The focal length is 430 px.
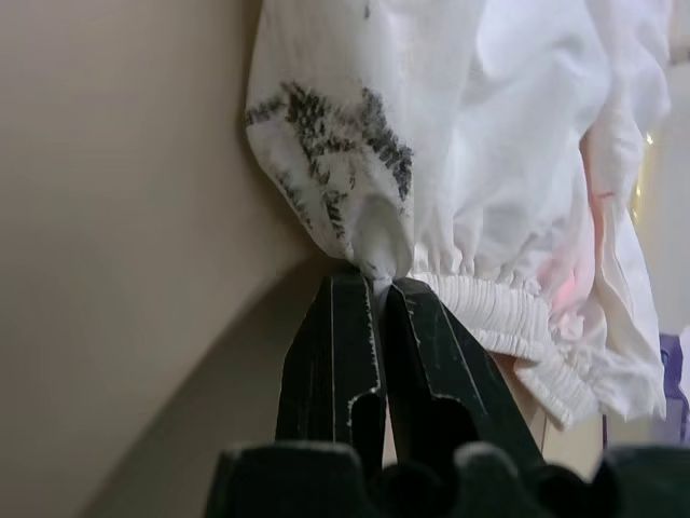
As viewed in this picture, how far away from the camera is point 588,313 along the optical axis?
0.623ft

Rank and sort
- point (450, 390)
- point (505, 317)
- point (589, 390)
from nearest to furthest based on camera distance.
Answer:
point (450, 390), point (505, 317), point (589, 390)

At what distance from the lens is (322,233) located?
77mm

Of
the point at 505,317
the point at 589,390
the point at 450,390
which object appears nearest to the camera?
the point at 450,390

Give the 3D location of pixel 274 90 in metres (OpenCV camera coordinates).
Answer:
(-0.010, -0.026, 0.068)

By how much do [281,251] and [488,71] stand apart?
0.207 ft

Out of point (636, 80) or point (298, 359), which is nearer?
point (298, 359)

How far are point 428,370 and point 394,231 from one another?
0.082 ft

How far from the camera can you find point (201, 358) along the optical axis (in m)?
0.074

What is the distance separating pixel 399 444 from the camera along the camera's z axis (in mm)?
72

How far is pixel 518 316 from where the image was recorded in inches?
5.13

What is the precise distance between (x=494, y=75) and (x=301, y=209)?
0.060m

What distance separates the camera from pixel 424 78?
0.079 meters

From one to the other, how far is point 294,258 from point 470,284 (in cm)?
5.1

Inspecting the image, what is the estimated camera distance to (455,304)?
0.112m

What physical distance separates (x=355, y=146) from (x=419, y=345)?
0.107 feet

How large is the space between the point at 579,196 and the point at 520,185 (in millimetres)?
60

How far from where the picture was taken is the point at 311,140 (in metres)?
0.069

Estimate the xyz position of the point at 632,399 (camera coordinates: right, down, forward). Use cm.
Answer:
(13.0, 6.4, 18.9)

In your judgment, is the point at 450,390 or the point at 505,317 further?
the point at 505,317

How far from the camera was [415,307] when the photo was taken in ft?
0.238

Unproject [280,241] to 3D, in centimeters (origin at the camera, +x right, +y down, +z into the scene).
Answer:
(-1.2, -0.3, 8.8)
